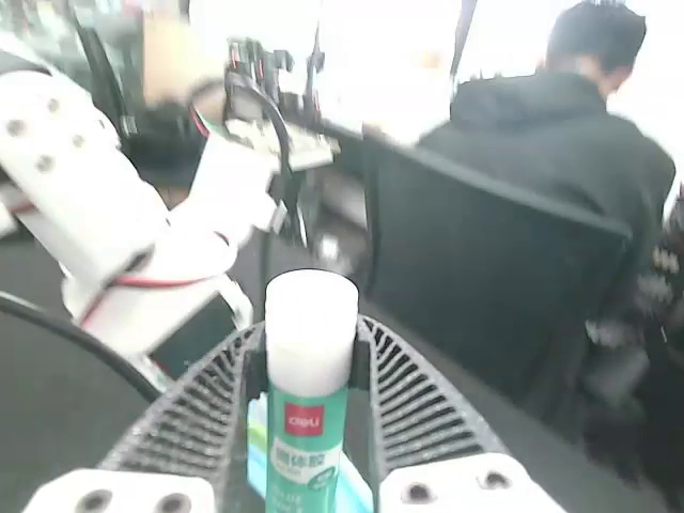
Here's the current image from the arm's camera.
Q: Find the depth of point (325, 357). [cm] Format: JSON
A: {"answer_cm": 11.4}
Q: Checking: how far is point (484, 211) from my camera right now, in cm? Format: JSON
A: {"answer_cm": 66.7}
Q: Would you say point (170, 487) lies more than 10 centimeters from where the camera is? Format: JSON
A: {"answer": false}
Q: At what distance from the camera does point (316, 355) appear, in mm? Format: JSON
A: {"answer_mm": 113}
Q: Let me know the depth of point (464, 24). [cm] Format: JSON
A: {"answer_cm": 176.6}
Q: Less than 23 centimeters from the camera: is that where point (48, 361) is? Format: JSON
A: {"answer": false}
